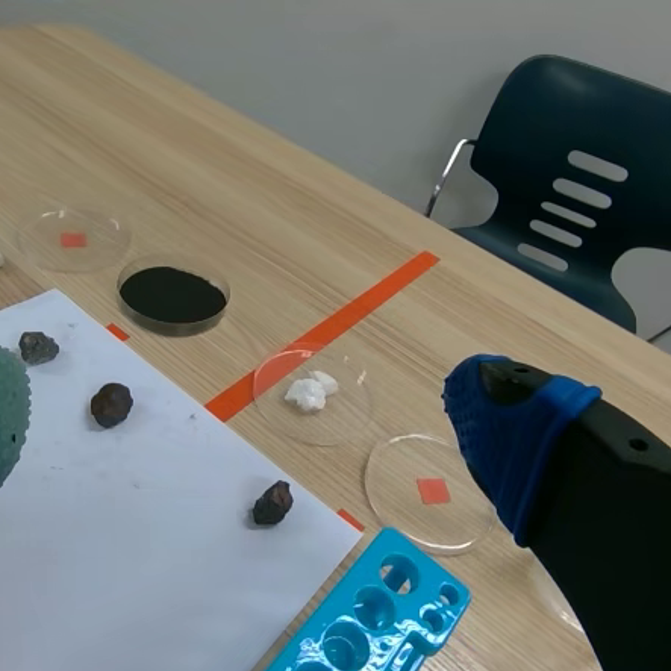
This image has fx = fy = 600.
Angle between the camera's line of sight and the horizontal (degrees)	40
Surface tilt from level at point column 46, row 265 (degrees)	0
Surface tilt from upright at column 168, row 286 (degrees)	88
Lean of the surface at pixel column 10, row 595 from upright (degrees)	90
